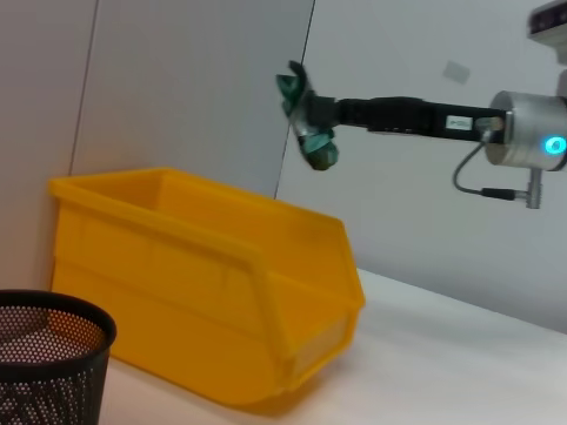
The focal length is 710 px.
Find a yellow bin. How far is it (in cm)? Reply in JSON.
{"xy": [202, 267], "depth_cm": 48.5}
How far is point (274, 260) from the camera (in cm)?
60.2
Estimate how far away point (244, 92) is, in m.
0.785
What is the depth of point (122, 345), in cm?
52.3
